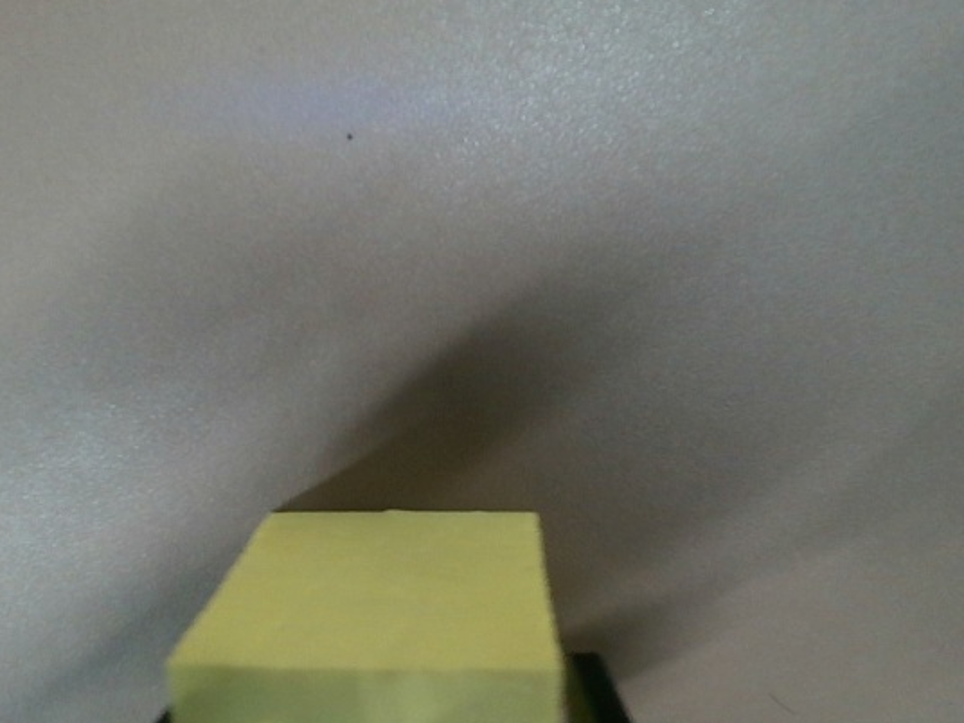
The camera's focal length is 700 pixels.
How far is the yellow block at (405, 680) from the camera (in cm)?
11.2
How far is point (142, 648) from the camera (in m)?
0.177
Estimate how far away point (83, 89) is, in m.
0.139
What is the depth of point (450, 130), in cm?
13.9
